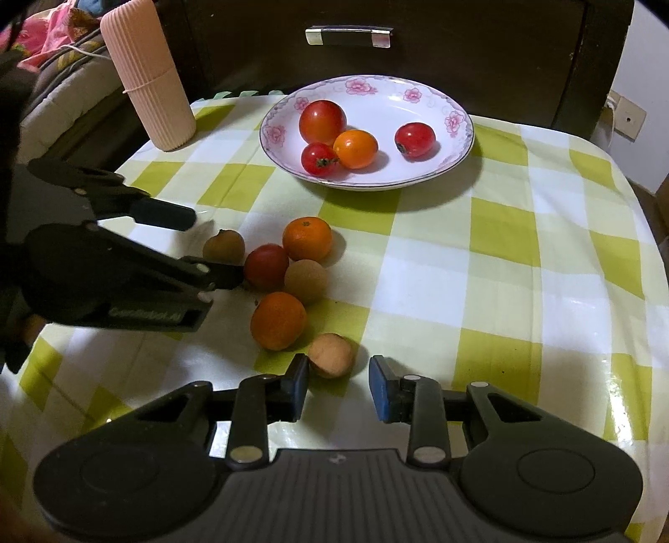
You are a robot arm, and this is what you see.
Estimate the true distance between the pale brown fruit seen at column 332, row 355 and the red tomato seen at column 266, row 267. A rough figure will do.
7 cm.
open gripper how much for the pale brown fruit? A rough figure will do.
3 cm.
the depth at the white flowered plate? A rough figure will do.
22 cm.
